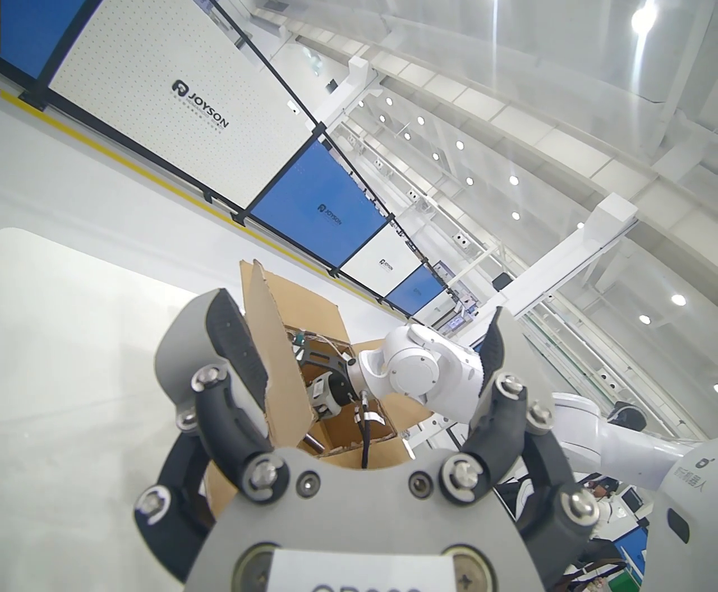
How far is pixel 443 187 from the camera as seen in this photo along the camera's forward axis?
22.121 ft

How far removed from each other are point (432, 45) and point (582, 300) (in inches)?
244.92

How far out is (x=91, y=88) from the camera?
143.0 cm

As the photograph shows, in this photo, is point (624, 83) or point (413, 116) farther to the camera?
point (413, 116)

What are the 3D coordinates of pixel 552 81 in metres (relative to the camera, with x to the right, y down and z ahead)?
(2.858, -3.289, 3.783)

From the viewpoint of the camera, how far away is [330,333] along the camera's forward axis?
61.3cm

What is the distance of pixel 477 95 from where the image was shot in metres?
4.93

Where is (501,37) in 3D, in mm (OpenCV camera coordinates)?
(2120, -4020, 3822)

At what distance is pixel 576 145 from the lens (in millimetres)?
4187

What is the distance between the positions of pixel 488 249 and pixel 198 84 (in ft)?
20.69

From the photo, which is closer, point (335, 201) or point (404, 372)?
point (404, 372)

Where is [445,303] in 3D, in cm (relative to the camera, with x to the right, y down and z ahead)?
(179.3, 16.2, 589.9)

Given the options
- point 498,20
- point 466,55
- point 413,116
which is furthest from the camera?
point 413,116

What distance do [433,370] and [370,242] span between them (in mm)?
3286

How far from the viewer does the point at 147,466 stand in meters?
0.32

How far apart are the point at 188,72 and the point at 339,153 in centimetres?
127.7

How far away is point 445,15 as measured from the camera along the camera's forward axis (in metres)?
4.18

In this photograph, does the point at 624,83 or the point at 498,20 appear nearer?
the point at 624,83

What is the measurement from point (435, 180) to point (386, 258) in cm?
396.2

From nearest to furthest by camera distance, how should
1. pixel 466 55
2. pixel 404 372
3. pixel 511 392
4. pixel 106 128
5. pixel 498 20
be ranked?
pixel 511 392 < pixel 404 372 < pixel 106 128 < pixel 498 20 < pixel 466 55

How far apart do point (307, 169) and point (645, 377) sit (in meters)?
7.55

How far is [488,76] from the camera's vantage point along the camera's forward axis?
14.747 feet

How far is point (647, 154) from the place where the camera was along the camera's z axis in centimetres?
347.9
